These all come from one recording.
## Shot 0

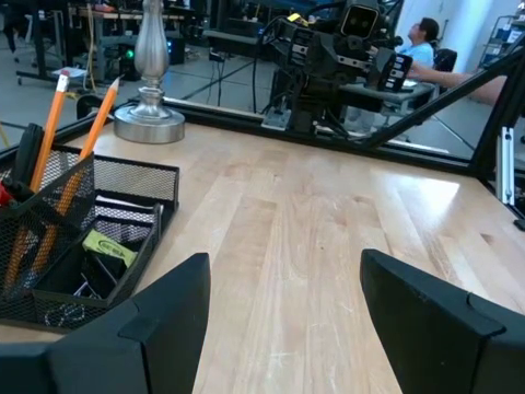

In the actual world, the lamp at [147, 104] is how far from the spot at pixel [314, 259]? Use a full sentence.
The distance separating the lamp at [147, 104] and the spot at pixel [314, 259] is roughly 0.421 m.
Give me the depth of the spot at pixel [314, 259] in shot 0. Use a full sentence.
The estimated depth of the spot at pixel [314, 259] in shot 0 from the camera is 0.375 m.
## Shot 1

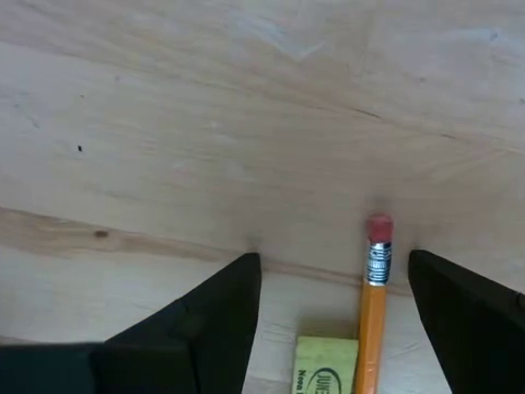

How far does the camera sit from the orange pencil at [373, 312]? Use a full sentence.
In this image, the depth of the orange pencil at [373, 312] is roughly 0.103 m.
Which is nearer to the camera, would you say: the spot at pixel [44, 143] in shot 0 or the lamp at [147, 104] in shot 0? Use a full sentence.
Measured from the camera, the closer of the spot at pixel [44, 143] in shot 0 and the lamp at [147, 104] in shot 0 is the spot at pixel [44, 143] in shot 0.
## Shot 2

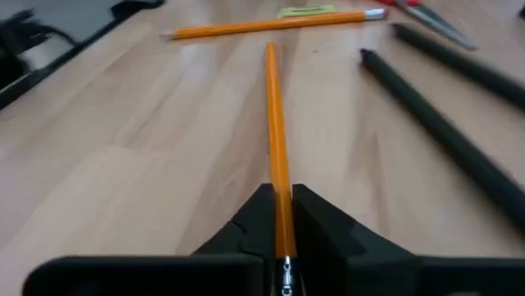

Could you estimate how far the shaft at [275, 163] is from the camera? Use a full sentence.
As far as I can tell, the shaft at [275, 163] is 0.114 m from the camera.
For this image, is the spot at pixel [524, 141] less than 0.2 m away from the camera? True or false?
true
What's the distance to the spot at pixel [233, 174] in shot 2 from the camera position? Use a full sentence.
The estimated depth of the spot at pixel [233, 174] in shot 2 from the camera is 0.116 m.
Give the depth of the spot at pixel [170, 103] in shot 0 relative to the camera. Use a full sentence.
Looking through the camera, the spot at pixel [170, 103] in shot 0 is about 0.785 m away.
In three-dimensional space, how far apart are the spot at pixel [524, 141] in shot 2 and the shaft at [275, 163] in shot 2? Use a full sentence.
The actual distance between the spot at pixel [524, 141] in shot 2 and the shaft at [275, 163] in shot 2 is close to 0.096 m.
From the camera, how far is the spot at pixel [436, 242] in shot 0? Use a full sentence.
As far as I can tell, the spot at pixel [436, 242] in shot 0 is 0.455 m from the camera.
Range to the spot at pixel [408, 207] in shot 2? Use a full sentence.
The spot at pixel [408, 207] in shot 2 sits 0.099 m from the camera.
